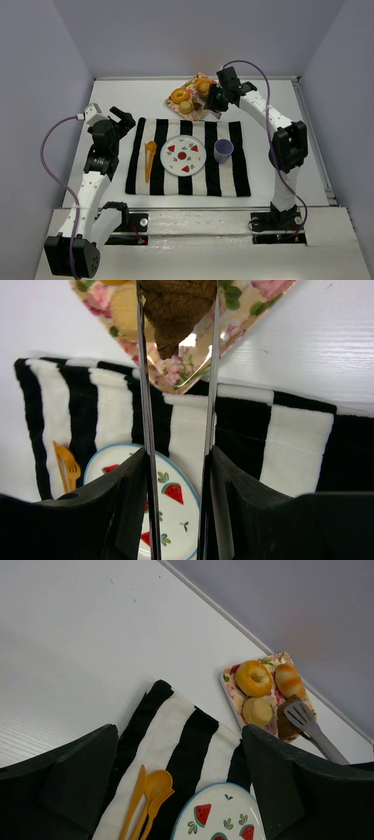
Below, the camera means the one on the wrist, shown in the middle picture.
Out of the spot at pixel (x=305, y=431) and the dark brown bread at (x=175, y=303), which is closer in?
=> the dark brown bread at (x=175, y=303)
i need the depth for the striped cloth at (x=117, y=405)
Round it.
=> 32 cm
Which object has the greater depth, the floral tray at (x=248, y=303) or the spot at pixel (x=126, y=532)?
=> the floral tray at (x=248, y=303)
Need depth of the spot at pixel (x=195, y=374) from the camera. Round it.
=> 26 cm
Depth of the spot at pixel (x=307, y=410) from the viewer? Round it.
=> 22 cm
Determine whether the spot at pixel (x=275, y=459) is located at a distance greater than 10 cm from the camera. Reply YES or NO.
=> YES
